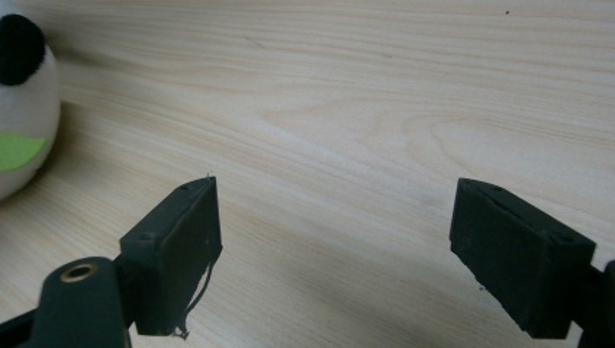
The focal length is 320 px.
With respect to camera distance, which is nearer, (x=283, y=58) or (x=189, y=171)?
(x=189, y=171)

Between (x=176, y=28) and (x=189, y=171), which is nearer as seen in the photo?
(x=189, y=171)

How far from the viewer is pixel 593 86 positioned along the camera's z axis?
5.48 inches

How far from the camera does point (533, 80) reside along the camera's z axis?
0.485 ft

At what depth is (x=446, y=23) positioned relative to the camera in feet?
0.586

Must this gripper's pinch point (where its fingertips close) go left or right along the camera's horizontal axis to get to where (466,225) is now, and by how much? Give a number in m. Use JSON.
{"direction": "right", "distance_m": 0.036}

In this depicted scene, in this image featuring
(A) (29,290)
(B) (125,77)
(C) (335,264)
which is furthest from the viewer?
(B) (125,77)

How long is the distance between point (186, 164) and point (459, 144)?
13.8 cm

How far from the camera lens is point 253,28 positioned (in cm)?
21.9

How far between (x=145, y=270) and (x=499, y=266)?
80mm

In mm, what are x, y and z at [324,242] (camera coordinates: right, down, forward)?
(7, 29, 133)

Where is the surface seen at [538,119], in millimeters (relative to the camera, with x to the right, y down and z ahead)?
(102, -24, 138)

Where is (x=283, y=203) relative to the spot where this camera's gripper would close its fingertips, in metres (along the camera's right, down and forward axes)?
(-0.020, 0.007, 0.034)

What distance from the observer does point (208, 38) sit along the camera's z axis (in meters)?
0.226

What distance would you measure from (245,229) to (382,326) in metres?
0.070

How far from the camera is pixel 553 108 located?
0.456ft

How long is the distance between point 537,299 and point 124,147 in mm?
207

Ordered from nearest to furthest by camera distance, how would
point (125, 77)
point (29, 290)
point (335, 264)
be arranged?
point (335, 264), point (29, 290), point (125, 77)

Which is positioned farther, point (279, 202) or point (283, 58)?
point (283, 58)

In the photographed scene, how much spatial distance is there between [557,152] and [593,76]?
1.82 inches

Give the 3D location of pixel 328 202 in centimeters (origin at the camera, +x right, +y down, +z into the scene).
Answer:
(1.0, 1.3, 14.2)

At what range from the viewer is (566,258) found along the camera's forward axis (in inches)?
2.42

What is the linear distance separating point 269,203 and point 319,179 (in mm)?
27

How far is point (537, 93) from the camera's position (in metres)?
0.144

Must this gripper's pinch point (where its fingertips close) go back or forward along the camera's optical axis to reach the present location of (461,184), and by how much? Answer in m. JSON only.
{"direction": "back", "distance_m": 0.023}

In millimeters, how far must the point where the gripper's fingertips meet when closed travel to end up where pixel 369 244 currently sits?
32

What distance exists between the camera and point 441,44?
17.2 cm
